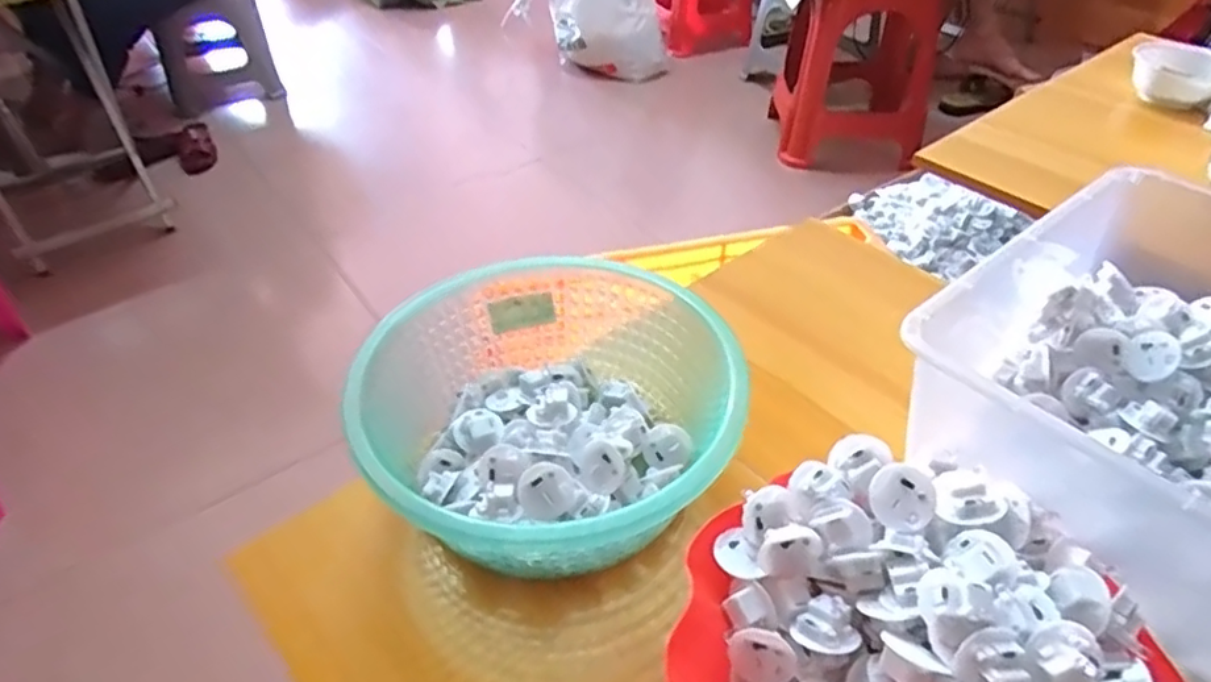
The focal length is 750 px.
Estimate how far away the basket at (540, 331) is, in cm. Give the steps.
Edges: (339, 412), (748, 412)
Actual size ≈ 26.5 cm
Size in pixels = 748 - 339 = 409 px
Depth = focal length * actual size / size in pixels = 750 * 26.5 / 409 = 48.6 cm
